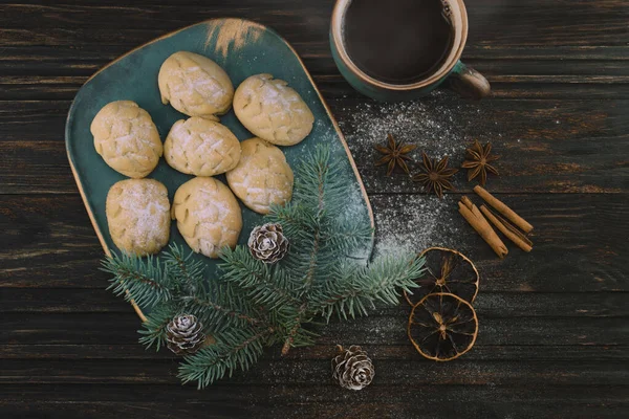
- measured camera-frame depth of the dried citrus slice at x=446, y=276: 70 cm
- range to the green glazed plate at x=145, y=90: 70 cm
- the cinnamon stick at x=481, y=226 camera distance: 70 cm
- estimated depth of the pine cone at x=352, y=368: 67 cm
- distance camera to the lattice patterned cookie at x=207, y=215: 67 cm
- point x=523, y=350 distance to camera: 71 cm
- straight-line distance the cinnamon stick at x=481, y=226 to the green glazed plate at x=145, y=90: 30 cm
